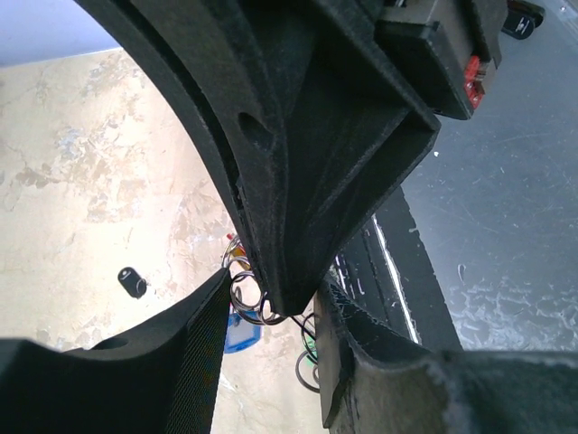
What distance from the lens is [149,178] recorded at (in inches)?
20.39

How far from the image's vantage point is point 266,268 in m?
0.11

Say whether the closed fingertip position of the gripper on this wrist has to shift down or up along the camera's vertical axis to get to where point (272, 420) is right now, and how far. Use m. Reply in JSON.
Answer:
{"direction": "down", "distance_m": 0.181}

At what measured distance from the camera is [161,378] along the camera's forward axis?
0.199 feet

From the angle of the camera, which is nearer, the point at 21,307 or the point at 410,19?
the point at 410,19

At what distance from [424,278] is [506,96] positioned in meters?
0.35

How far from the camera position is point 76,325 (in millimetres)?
417

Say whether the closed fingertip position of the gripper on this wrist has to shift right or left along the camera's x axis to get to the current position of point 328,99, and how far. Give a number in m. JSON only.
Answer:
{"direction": "right", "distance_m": 0.017}

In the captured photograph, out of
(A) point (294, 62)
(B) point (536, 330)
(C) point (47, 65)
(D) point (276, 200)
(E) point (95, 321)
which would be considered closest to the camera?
(A) point (294, 62)

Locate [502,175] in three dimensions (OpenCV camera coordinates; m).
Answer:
(0.288, -0.061, 0.480)

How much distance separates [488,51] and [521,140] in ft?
1.69

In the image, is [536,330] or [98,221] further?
[98,221]

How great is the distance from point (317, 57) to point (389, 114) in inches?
1.03

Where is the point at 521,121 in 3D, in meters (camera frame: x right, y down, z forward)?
(0.344, -0.148, 0.524)

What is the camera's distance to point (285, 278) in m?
0.11

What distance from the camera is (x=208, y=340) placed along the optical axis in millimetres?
96

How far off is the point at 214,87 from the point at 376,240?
15.83 inches

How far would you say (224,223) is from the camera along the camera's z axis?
47.4 centimetres

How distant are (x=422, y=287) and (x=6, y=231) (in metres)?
0.56

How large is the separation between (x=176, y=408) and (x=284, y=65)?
0.07 metres

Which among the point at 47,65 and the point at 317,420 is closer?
the point at 317,420

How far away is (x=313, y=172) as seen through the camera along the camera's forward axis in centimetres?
9.6

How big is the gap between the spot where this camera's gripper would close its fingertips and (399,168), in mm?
69

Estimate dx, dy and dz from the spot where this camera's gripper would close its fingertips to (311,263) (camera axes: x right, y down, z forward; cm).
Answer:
(1.4, -1.1, -3.3)

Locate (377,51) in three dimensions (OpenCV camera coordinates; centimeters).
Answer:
(1.7, -3.4, 7.1)

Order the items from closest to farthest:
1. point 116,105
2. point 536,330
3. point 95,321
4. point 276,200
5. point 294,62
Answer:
point 294,62 < point 276,200 < point 536,330 < point 95,321 < point 116,105

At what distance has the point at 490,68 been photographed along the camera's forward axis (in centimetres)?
9.0
